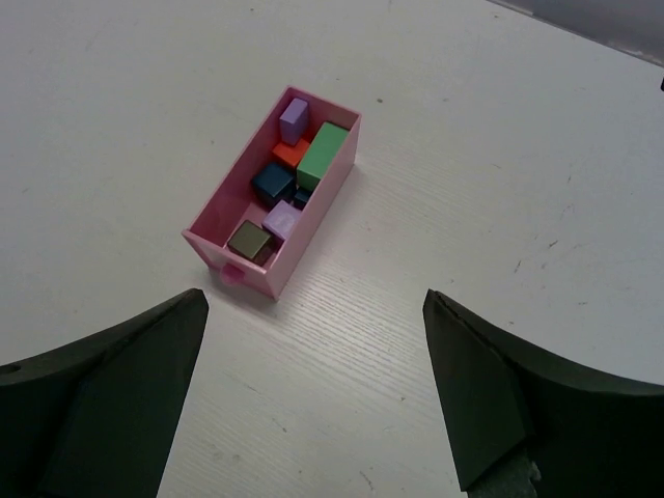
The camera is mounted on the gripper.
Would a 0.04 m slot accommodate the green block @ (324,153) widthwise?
yes
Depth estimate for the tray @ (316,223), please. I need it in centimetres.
37.5 cm from the camera.
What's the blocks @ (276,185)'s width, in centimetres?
That'd be about 3.5 cm.
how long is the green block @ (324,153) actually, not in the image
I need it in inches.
Around 2.6 in long.
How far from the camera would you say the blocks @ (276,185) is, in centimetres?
36.7 cm or so.
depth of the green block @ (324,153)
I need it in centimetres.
Roughly 36.3 cm from the viewpoint.
